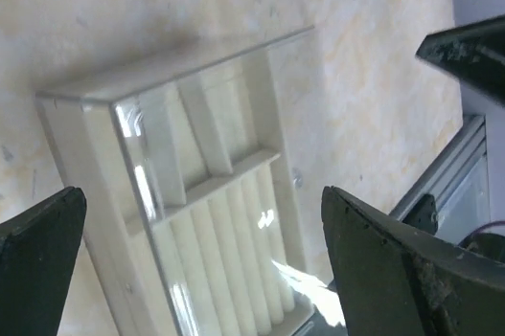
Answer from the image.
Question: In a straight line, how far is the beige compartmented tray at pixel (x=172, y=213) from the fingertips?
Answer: 0.101 meters.

